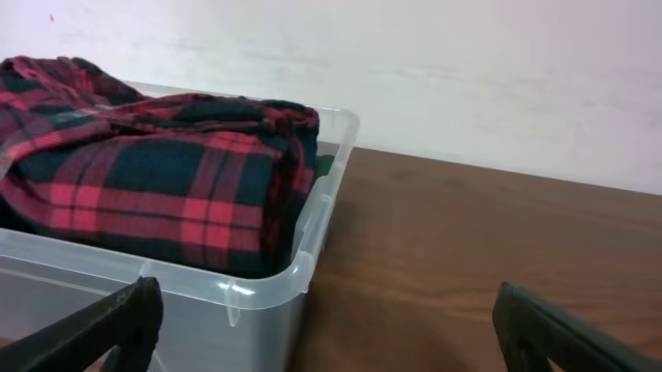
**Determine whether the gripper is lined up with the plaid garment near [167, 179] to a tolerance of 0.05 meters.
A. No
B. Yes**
A. No

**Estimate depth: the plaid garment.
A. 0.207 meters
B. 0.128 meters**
A. 0.207 meters

